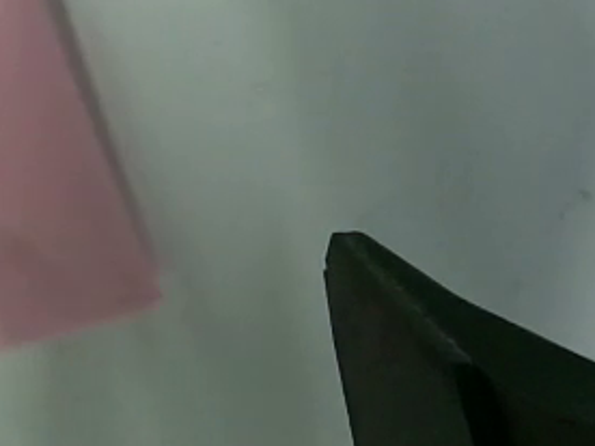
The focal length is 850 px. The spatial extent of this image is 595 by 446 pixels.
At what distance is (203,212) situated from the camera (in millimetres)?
180

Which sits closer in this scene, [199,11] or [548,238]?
[199,11]

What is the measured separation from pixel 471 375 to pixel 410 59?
0.09 metres

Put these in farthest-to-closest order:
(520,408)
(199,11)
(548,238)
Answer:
(548,238) > (199,11) > (520,408)

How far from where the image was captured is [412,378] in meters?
0.10

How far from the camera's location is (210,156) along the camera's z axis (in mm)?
175

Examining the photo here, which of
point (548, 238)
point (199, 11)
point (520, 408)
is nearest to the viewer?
point (520, 408)

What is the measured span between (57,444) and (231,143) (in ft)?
0.29

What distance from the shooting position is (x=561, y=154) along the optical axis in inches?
7.02

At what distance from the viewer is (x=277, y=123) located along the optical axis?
0.17m

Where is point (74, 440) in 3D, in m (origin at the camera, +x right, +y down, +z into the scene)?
(-0.055, 0.053, 0.204)

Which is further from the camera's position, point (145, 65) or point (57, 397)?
point (57, 397)

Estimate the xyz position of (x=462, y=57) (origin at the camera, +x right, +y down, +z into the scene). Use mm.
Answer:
(32, -33, 169)

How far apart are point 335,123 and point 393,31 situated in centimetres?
2.2

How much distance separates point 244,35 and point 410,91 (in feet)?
0.12

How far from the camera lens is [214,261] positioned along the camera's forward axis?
18.5cm

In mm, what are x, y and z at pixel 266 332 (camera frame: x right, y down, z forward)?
(-8, 24, 193)

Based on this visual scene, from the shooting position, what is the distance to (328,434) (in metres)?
0.20

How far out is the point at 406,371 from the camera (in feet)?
0.35

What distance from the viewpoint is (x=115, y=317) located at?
190 millimetres

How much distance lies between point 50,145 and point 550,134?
0.336 feet

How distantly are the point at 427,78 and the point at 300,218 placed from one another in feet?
0.13

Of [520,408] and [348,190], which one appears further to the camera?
[348,190]
